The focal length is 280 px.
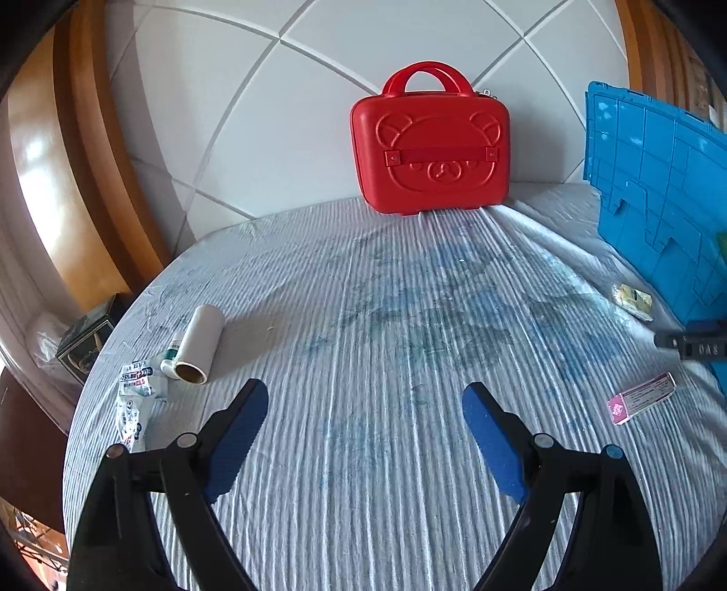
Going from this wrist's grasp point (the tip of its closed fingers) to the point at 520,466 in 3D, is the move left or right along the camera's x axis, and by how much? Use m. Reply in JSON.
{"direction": "right", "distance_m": 0.046}

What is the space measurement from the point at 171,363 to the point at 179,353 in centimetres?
2.5

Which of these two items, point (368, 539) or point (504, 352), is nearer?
point (368, 539)

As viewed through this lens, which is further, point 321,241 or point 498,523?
point 321,241

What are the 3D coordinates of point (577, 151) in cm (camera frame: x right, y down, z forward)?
(65.3, -47.5, 55.8)

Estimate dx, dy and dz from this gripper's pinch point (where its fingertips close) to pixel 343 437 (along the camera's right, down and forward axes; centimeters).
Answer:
(-1.6, 7.9, 9.6)

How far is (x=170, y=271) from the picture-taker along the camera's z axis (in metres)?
0.532

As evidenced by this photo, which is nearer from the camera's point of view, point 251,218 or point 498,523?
point 498,523

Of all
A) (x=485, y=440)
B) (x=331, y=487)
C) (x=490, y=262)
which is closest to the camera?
(x=485, y=440)

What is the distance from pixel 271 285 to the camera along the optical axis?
1.355 ft

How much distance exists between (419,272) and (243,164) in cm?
49.5

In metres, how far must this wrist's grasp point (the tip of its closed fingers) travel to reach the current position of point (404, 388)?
0.137

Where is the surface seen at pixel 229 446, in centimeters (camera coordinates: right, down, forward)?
(-4.3, 4.5, 7.6)

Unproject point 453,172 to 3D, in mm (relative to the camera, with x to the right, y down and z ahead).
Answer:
(161, -239, 437)

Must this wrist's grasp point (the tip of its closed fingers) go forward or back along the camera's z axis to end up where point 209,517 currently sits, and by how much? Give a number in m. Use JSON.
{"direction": "back", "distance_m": 0.087}

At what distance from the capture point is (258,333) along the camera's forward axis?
33.7 cm

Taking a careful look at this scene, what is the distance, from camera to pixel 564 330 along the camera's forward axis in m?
0.265

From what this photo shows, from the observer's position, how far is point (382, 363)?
280mm

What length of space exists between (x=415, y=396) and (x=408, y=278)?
17.7 cm

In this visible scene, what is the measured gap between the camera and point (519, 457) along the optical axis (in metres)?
0.064

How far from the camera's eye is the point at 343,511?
17.7 cm

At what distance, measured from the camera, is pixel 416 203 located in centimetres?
48.2

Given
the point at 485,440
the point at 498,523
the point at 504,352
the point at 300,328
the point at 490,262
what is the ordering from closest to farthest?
1. the point at 485,440
2. the point at 498,523
3. the point at 504,352
4. the point at 300,328
5. the point at 490,262

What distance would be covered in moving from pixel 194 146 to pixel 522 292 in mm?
734

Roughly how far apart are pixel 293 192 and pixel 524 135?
24.74 inches

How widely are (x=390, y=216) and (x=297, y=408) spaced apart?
0.409 metres

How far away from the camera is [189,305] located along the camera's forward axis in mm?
412
